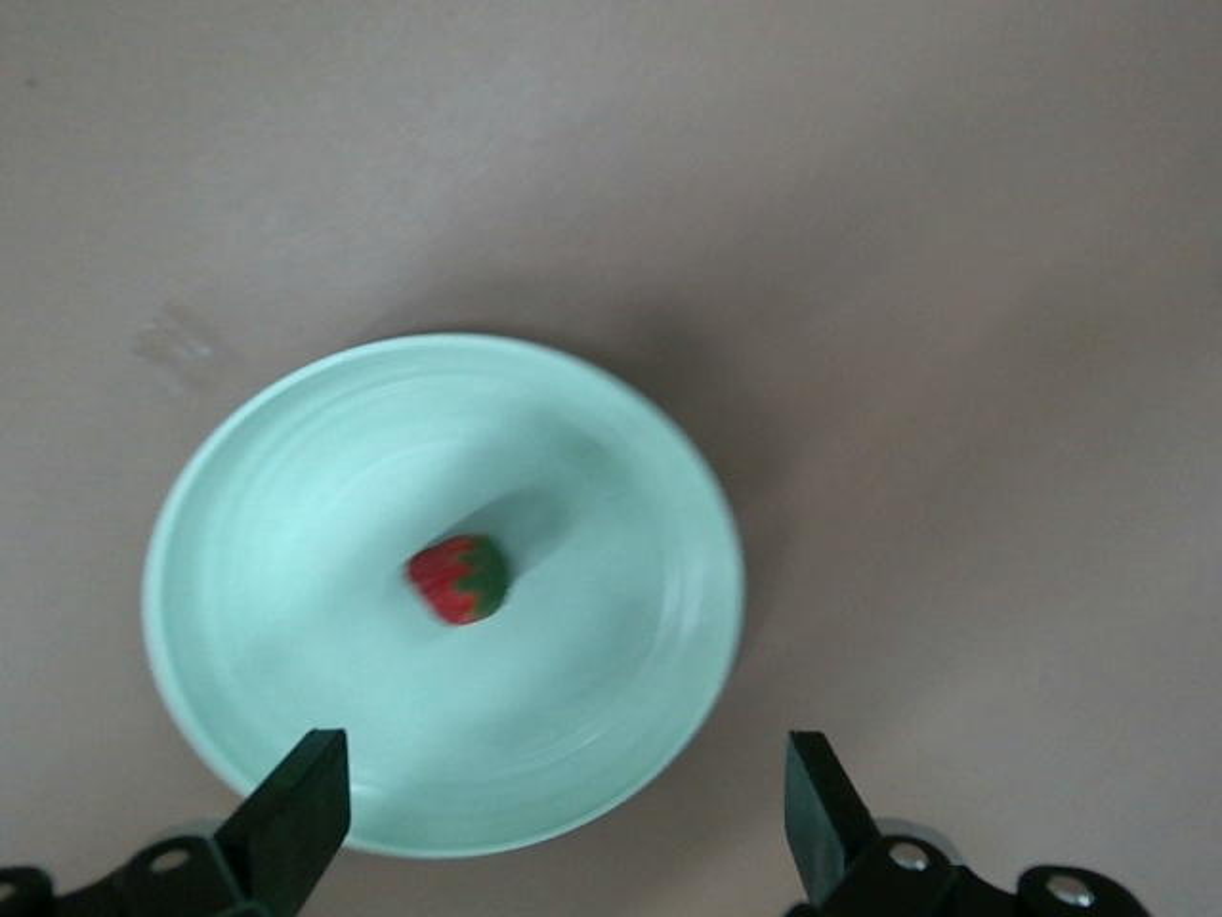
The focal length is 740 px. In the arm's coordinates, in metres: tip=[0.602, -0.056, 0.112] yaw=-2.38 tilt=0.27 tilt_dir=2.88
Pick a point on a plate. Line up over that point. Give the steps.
Plate: pixel (650, 554)
Spot straight below the gripper: (544, 543)
Error right in the image ≈ 0.039 m
Error up in the image ≈ -0.007 m
Image right, in the arm's axes = (cos(yaw), sin(yaw)) = (cos(-2.38), sin(-2.38)) = (-0.724, -0.690)
Image up, in the arm's axes = (-sin(yaw), cos(yaw)) = (0.690, -0.724)
Move = error right · image right + error up · image up = 0.039 · (-0.724, -0.690) + (-0.007) · (0.690, -0.724) = (-0.033, -0.022) m
New position = tip + move = (0.602, -0.056) + (-0.033, -0.022) = (0.569, -0.078) m
Length of the move = √((-0.033)² + (-0.022)²) = 0.040 m
Lined up already (within 0.02 m)? 0.040 ≥ 0.02, so no
